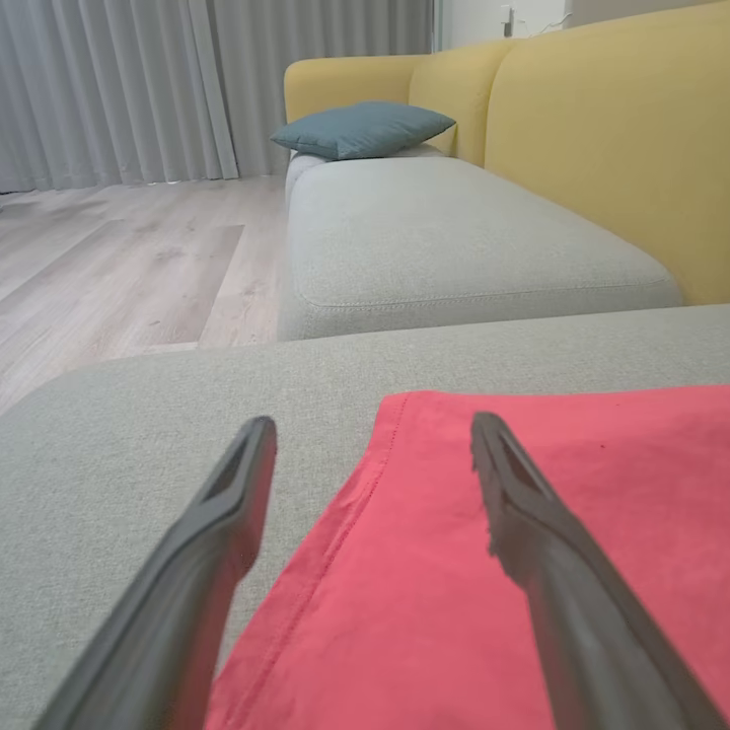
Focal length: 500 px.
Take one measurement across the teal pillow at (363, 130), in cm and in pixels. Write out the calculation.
Actual size: about 65.7 cm
Edges: (272, 137), (455, 123)
Apparent size = sqrt((455 - 272)^2 + (137 - 123)^2) = 184 px
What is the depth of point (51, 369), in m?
1.210
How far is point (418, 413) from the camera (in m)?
0.295
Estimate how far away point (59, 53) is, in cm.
305.7
